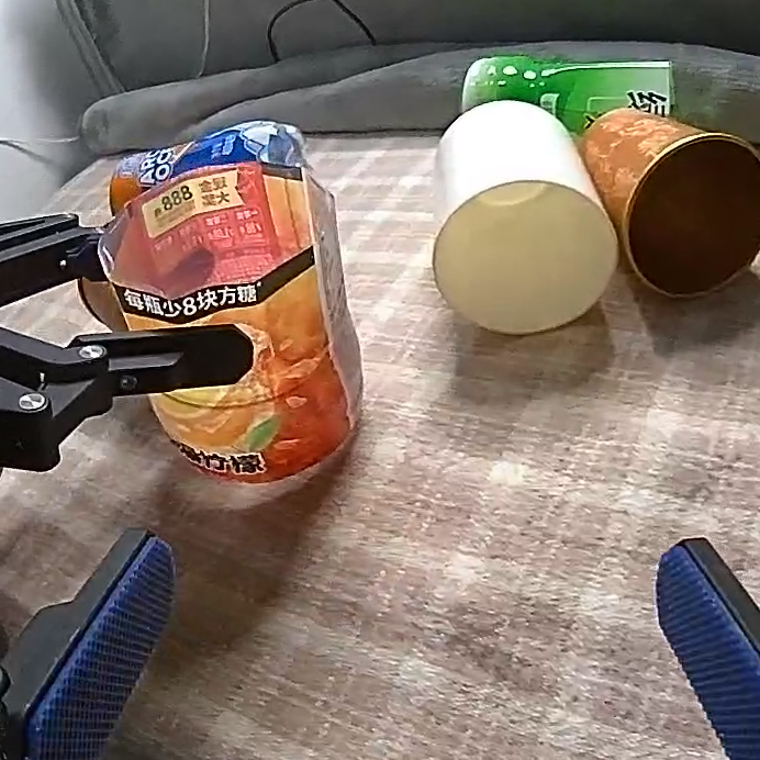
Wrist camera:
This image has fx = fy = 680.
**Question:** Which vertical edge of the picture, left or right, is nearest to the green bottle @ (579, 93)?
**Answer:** Right

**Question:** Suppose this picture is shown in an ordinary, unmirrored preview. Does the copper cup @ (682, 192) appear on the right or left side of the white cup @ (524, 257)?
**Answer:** Right

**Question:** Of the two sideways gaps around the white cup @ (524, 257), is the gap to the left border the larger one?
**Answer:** Yes

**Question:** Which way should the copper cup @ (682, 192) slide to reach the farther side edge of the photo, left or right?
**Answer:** Left

